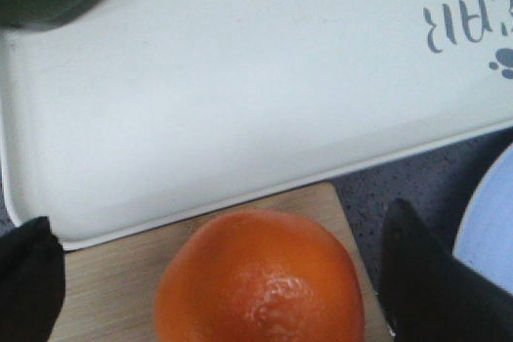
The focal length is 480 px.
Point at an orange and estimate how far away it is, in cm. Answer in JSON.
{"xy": [259, 320], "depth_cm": 15.0}
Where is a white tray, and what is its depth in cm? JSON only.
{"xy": [266, 65], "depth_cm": 26.9}
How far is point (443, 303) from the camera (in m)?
0.082
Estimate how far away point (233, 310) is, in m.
0.151
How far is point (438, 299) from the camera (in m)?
0.083
